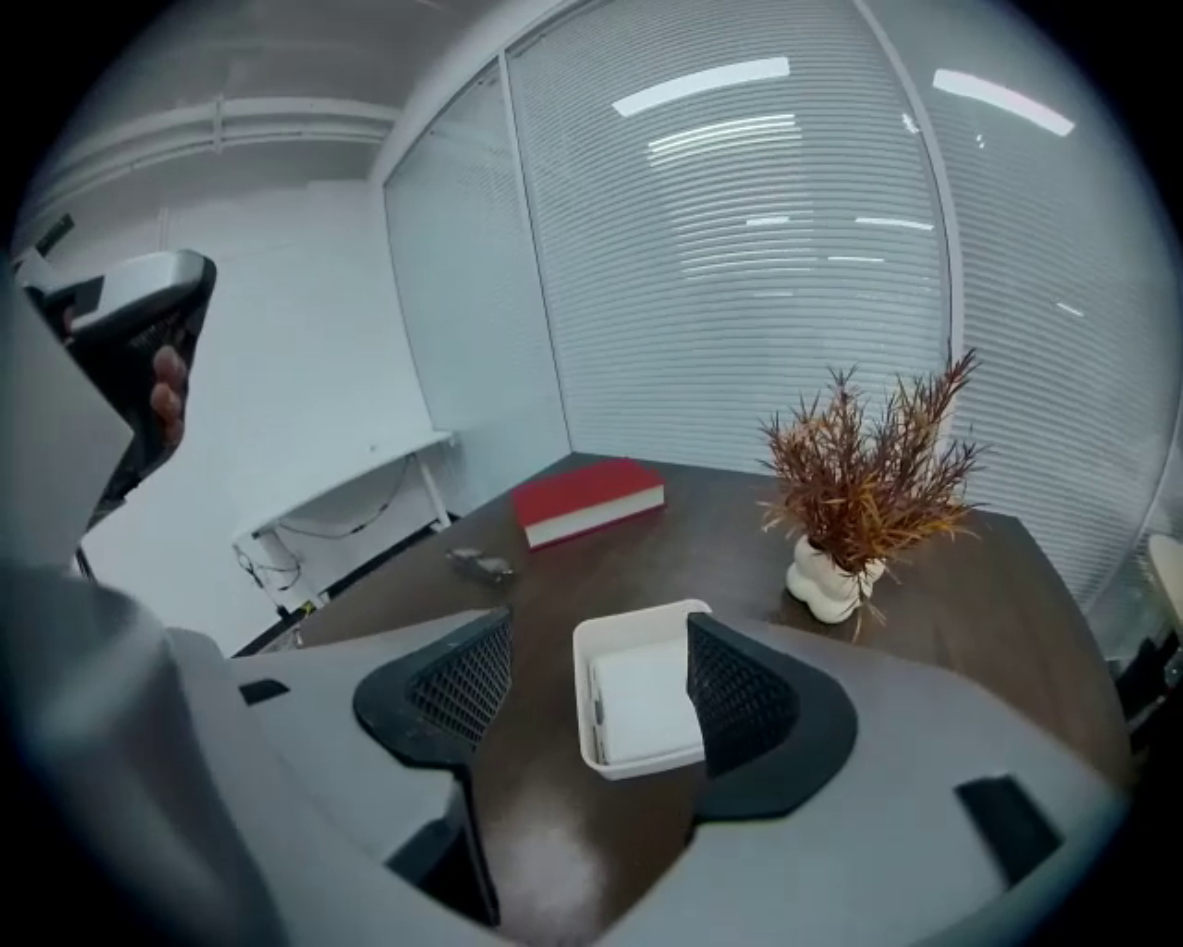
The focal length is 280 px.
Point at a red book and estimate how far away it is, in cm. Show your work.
Location: (568, 504)
Opposite edges: (519, 519), (657, 475)
Apparent size = √((657 - 519)² + (519 - 475)²) = 145 px
Actual size ≈ 26.7 cm
Depth = focal length · actual size / apparent size = 280 · 26.7 / 145 = 51.6 cm
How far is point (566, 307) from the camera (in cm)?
76.7
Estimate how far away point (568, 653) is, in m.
0.28
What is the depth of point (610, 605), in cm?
33.0
